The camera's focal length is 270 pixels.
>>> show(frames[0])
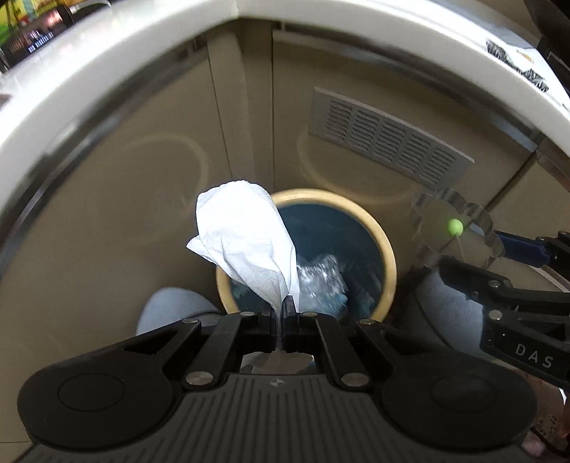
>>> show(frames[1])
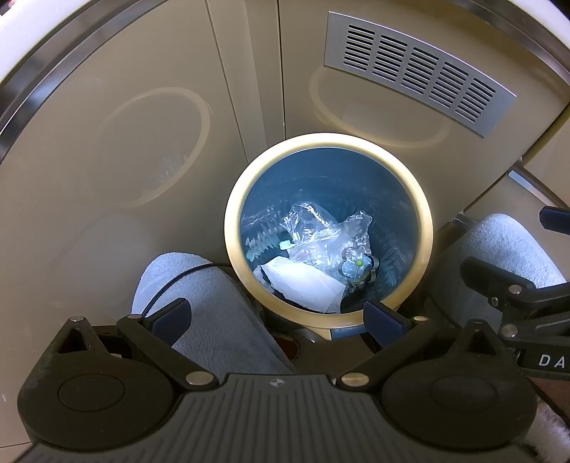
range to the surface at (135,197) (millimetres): 264
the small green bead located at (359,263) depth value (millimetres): 489
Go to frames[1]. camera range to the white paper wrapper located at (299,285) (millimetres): 458
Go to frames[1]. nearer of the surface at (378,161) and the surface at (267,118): surface at (378,161)
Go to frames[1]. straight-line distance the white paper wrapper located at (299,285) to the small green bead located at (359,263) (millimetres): 125
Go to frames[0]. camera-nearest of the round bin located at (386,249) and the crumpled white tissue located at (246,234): crumpled white tissue
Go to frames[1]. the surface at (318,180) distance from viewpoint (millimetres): 462
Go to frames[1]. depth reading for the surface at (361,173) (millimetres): 421
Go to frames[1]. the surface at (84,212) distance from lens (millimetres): 202
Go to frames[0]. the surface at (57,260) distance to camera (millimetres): 186
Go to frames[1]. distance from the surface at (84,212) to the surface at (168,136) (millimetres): 127
